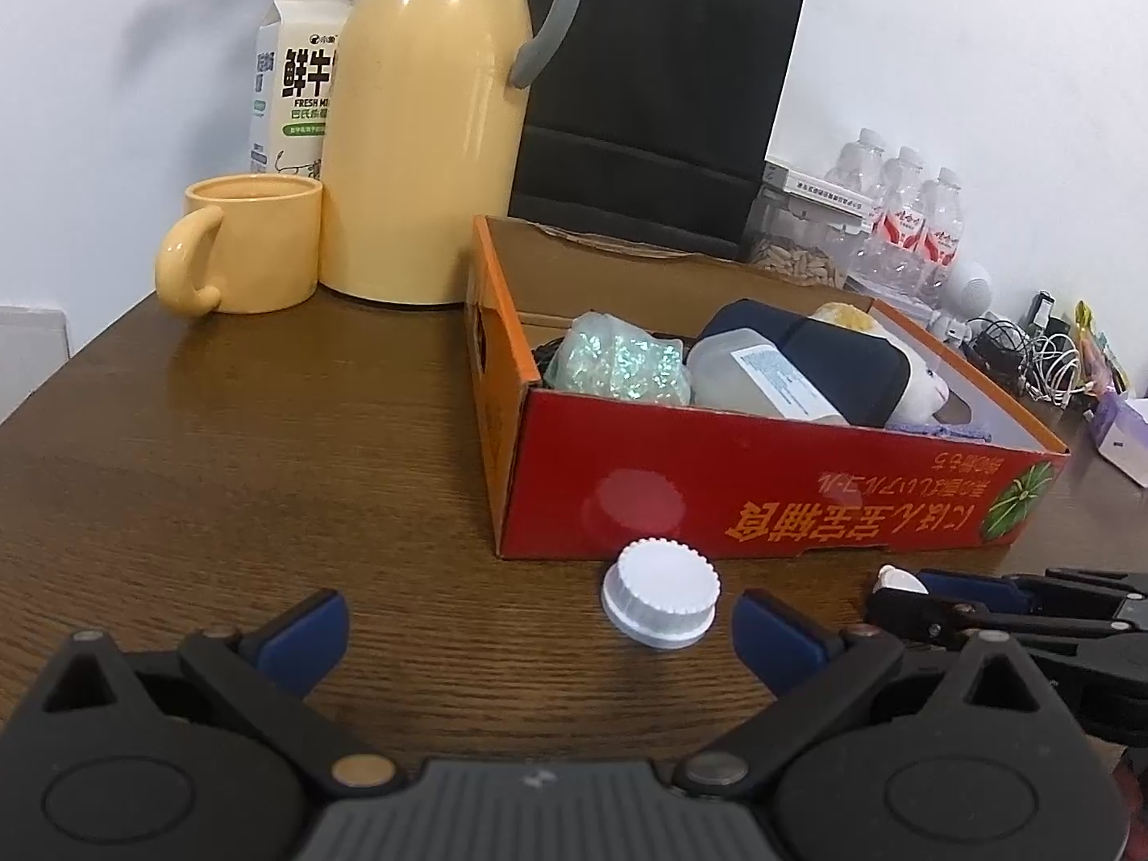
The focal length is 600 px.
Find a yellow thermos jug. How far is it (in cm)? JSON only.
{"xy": [426, 119], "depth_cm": 33.1}
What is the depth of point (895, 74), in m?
0.516
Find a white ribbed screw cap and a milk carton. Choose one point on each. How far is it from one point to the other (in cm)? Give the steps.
White ribbed screw cap: at (660, 605), depth ≈ 18.9 cm
Milk carton: at (301, 71), depth ≈ 37.2 cm
Difference across the image ≈ 40.8 cm
Depth difference = 37.2 − 18.9 = 18.3 cm
Distance = √(difference across the image² + depth difference²) = √(40.8² + 18.3²) = 44.7 cm
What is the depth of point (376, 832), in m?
0.048
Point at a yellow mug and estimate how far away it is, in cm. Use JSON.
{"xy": [249, 244], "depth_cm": 32.5}
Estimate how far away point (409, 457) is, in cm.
25.9
